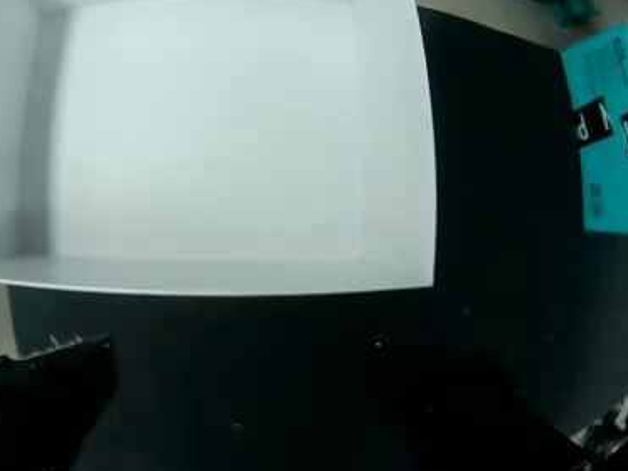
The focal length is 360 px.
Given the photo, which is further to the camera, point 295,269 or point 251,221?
point 251,221

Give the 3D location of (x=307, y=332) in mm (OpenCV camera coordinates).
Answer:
(-5, 99, 357)

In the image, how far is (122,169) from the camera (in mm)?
308

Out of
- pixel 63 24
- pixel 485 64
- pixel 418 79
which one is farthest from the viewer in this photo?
pixel 485 64

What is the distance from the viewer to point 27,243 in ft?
0.95

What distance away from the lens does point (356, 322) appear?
36.8 centimetres

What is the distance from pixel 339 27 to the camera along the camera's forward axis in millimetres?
346

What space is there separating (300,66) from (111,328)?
336 mm

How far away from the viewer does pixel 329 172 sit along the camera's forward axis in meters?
0.35

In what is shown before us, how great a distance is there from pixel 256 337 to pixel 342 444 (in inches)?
7.15

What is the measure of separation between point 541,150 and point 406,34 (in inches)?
12.25

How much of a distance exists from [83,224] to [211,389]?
218 mm

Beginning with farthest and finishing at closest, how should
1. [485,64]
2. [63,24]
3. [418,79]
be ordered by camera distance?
[485,64] → [63,24] → [418,79]

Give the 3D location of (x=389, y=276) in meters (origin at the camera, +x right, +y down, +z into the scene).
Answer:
(0.056, 0.030, 0.258)

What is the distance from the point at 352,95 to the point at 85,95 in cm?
28.3

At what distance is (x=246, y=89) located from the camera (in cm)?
32.9

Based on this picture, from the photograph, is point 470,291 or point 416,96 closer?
point 416,96

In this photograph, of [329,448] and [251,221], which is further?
[329,448]

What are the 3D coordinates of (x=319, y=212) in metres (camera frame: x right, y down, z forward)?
(0.005, -0.022, 0.352)

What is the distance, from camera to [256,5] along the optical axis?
325mm

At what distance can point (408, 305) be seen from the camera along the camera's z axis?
1.246ft

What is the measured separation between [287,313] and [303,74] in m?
0.24

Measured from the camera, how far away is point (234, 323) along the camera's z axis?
34.1cm
